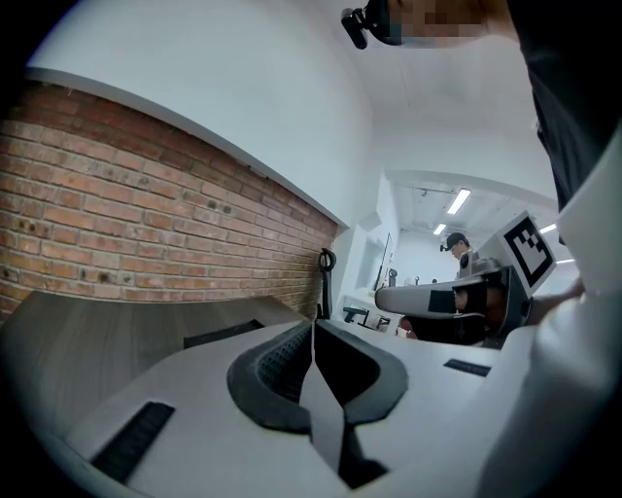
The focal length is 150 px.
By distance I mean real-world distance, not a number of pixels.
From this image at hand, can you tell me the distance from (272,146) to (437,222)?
18.472 ft

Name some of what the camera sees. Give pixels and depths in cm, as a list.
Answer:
- container (223, 335): 33.7 cm

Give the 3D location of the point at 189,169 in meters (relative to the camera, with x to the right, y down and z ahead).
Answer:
(-0.476, -0.302, 0.430)

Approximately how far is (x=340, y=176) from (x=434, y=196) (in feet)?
10.954

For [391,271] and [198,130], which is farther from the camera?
[391,271]

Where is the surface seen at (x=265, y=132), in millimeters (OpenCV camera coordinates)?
(-197, -490, 517)

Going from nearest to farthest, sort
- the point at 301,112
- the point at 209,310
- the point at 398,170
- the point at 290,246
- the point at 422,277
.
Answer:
the point at 209,310 → the point at 301,112 → the point at 290,246 → the point at 398,170 → the point at 422,277

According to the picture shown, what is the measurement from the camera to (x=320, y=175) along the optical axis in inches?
34.38

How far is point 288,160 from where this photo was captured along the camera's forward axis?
0.652 metres

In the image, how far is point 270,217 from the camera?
0.809m

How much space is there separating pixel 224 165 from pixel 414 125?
1989 mm

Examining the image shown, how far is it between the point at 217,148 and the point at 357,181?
3.967ft

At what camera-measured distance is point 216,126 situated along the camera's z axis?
363mm

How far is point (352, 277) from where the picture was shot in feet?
5.037

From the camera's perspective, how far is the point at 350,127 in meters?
1.055

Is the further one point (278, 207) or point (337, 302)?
point (337, 302)

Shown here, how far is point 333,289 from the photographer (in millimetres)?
1369

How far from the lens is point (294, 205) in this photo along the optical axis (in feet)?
3.099
